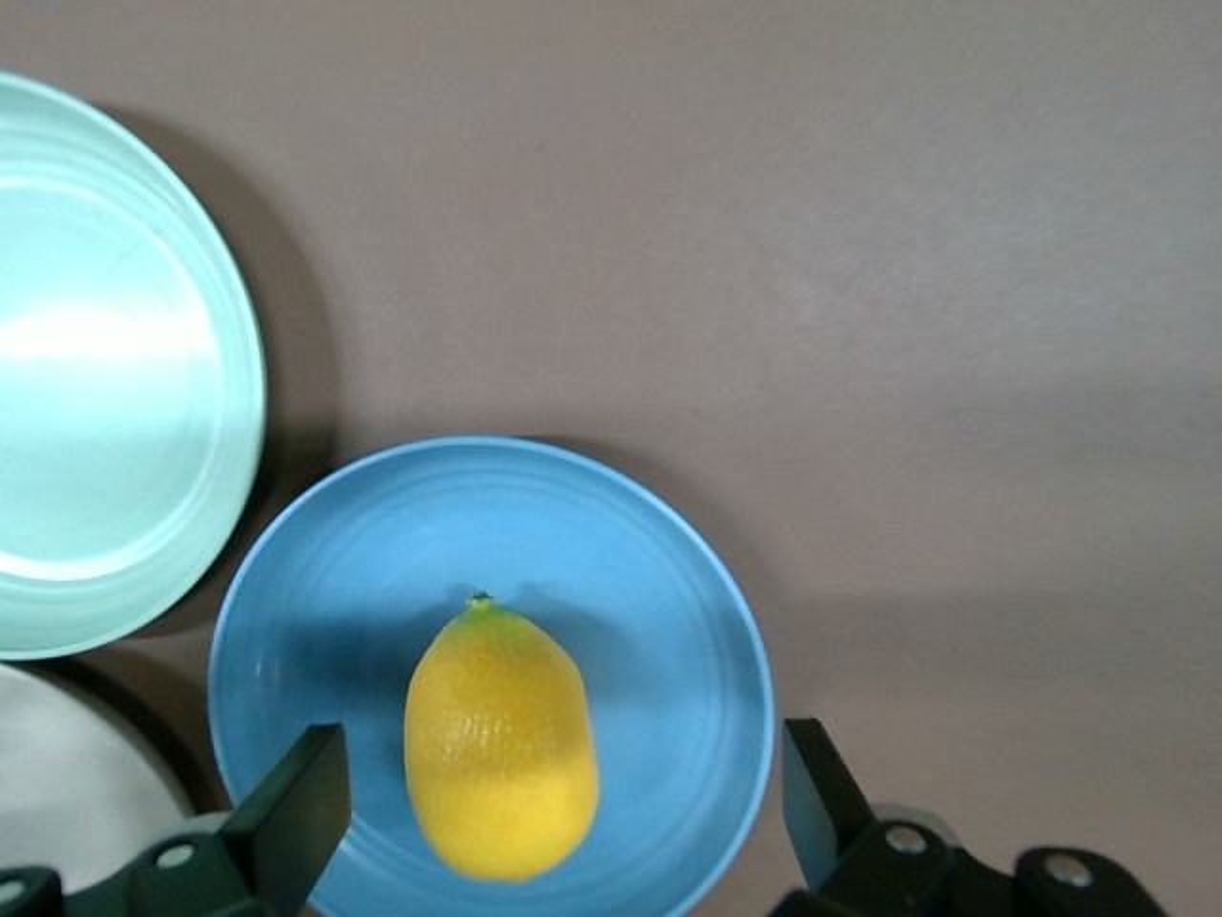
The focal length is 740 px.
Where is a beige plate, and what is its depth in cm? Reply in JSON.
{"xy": [67, 803], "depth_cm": 28.0}
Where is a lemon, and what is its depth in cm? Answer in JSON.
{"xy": [499, 742], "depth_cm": 21.1}
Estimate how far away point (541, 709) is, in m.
0.22
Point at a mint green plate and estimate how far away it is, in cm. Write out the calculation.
Position in the image: (117, 362)
Endpoints: (133, 136), (133, 631)
Span in pixels = 631 - 136 = 495 px
Physical span ≈ 16.1 cm
Depth = focal length * physical span / span in pixels = 740 * 16.1 / 495 = 24.1 cm
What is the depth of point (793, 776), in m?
0.14
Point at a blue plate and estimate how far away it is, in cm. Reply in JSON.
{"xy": [631, 574], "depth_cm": 25.5}
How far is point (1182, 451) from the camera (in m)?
0.25
